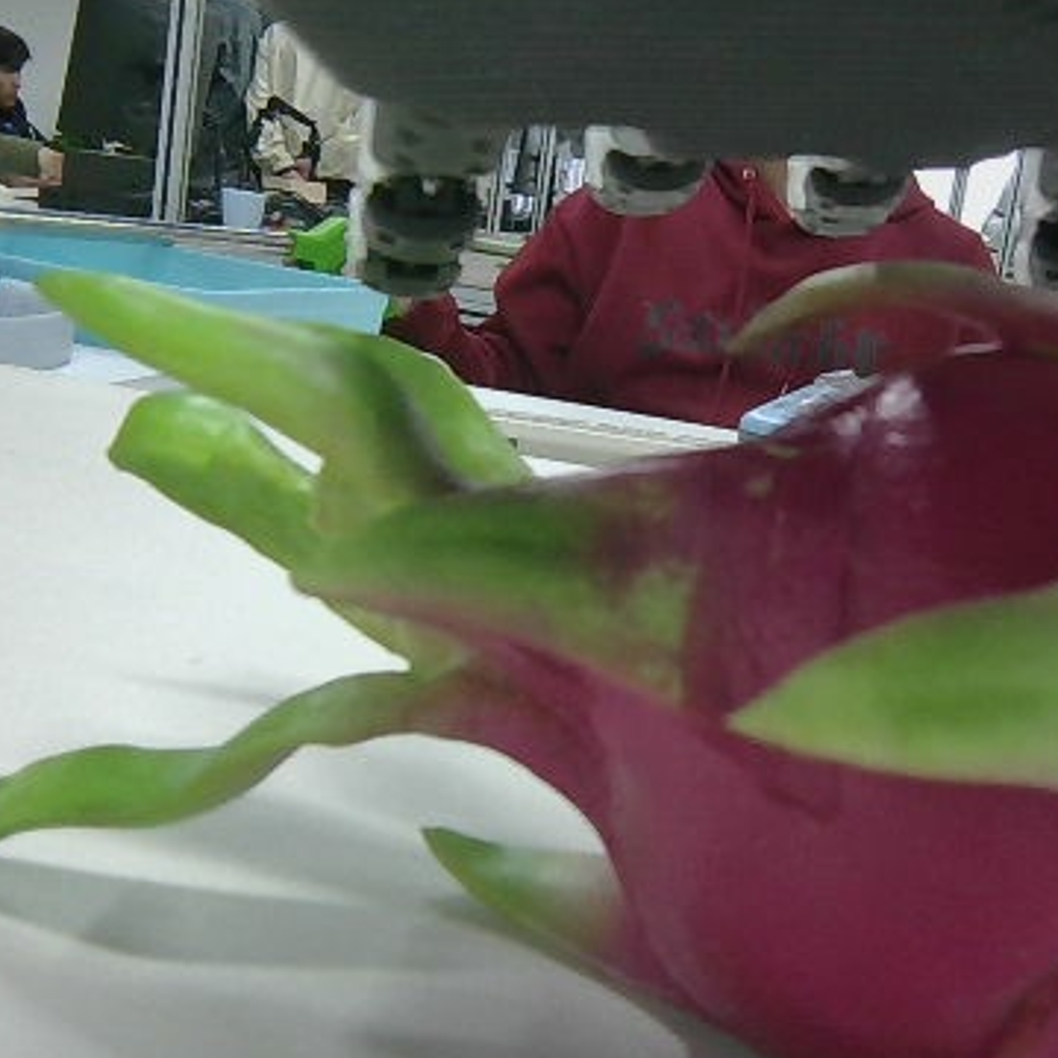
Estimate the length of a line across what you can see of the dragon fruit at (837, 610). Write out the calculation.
Real span ≈ 9.6 cm
Edge pixels: (725, 1030), (929, 269)
Span in pixels = √((929 - 725)² + (1030 - 269)²) = 788 px
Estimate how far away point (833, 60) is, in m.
0.091
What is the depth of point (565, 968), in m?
0.198
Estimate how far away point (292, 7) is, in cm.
9.0
